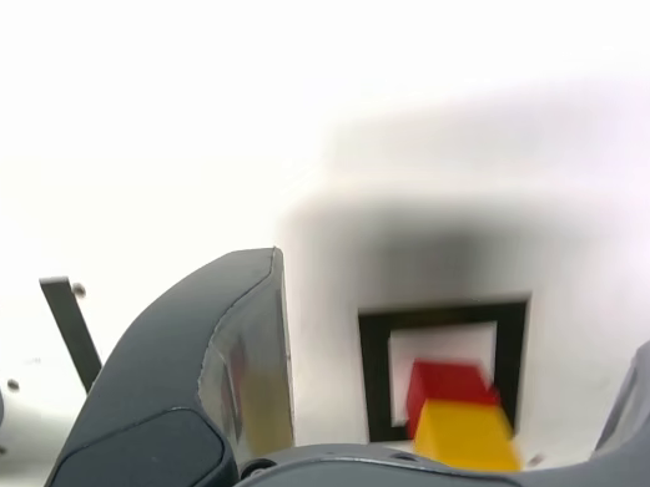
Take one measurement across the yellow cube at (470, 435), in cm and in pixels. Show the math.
Physical size ≈ 4.7 cm
Endpoints: (417, 432), (512, 439)
Apparent size = sqrt((512 - 417)^2 + (439 - 432)^2) = 95 px
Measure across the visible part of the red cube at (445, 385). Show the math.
Physical size ≈ 4.9 cm
Endpoints: (406, 401), (482, 371)
Apparent size = sqrt((482 - 406)^2 + (401 - 371)^2) = 82 px
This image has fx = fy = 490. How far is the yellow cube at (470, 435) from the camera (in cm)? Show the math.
Depth = focal length * physical size / apparent size = 490 * 4.7 / 95 = 24.2 cm
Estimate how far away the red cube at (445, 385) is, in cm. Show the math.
Depth = focal length * physical size / apparent size = 490 * 4.9 / 82 = 29.3 cm
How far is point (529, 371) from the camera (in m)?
0.298
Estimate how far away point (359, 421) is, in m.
0.328
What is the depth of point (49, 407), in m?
0.348
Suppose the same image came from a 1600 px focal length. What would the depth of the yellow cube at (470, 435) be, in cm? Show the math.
Depth = focal length * physical size / apparent size = 1600 * 4.7 / 95 = 79.2 cm
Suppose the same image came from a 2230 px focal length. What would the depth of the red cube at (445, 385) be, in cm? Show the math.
Depth = focal length * physical size / apparent size = 2230 * 4.9 / 82 = 133.3 cm
